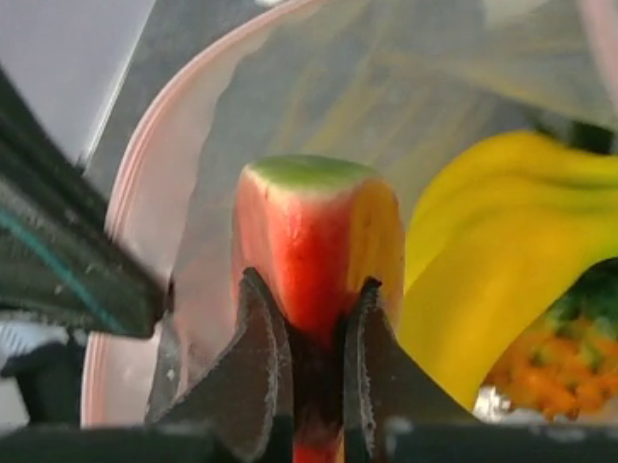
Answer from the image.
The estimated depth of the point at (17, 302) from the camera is fourteen centimetres.
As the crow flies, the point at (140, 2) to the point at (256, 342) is sixty-six centimetres.
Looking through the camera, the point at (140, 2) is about sixty-nine centimetres away.
